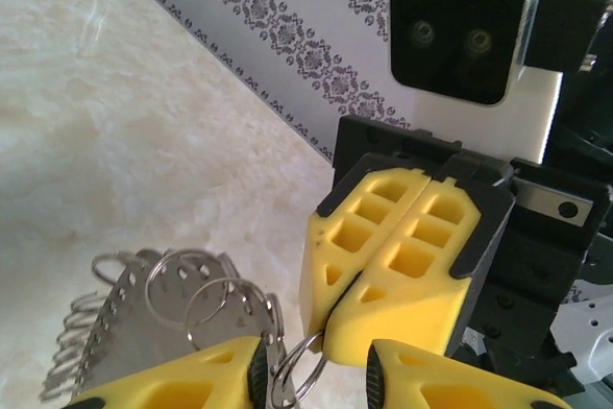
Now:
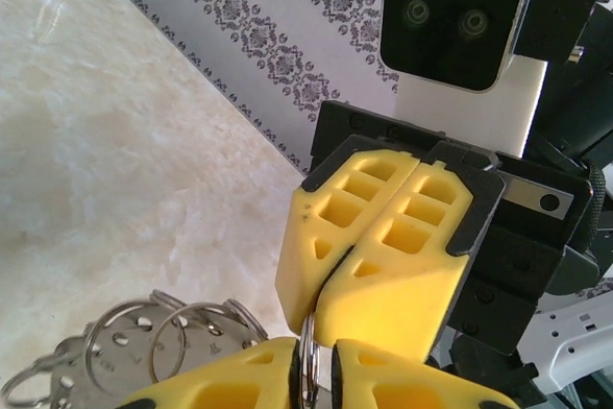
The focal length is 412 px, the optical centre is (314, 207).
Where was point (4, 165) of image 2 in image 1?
[55, 171]
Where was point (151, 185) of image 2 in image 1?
[186, 183]
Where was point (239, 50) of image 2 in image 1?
[268, 48]
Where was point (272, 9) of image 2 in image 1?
[298, 5]
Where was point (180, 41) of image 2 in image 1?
[212, 42]
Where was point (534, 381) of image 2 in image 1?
[572, 371]
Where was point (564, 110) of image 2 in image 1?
moved
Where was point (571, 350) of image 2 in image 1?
[612, 339]
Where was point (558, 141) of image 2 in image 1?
moved
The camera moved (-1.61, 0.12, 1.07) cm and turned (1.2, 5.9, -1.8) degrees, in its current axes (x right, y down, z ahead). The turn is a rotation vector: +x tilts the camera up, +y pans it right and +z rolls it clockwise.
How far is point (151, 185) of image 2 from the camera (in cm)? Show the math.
Match in image 1: (186, 183)
Lens distortion: small
Without the rotation = (186, 183) rotated by (-1.2, -5.9, 1.8) degrees = (139, 186)
Parallax in x = 139 - 151 = -12 px
Pixels from centre = 139 - 314 = -175 px
Depth = (focal length × move right - pixels from centre × move ahead) / parallax = (412 × (-1.61) - (-175) × 1.07) / (-12) = (-663.32 - (-187.25)) / (-12) = -476.07 / (-12) = 39.7 cm
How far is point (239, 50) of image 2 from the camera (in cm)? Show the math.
Match in image 1: (268, 48)
Lens distortion: small
Without the rotation = (268, 48) rotated by (-1.2, -5.9, 1.8) degrees = (230, 53)
Parallax in x = 230 - 239 = -9 px, too small to triangulate
Depth ≈ 67.0 cm
